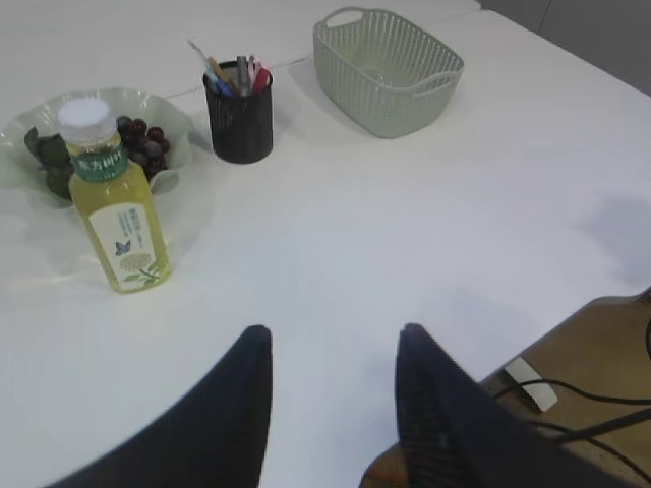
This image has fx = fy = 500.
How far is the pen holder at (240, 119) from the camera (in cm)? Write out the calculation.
Physical size ≈ 7.6 cm
Edge pixels: (210, 119), (272, 119)
Apparent size = 272 - 210 = 62 px
Distance from the camera = focal length × physical size / apparent size = 500 × 7.6 / 62 = 61.3 cm
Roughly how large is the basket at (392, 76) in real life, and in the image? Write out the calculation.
Physical size ≈ 22.3 cm
Edge pixels: (314, 26), (441, 111)
Apparent size = √((441 - 314)² + (111 - 26)²) = 153 px
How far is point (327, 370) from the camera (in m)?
0.47
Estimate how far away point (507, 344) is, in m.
0.50
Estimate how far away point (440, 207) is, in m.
0.62
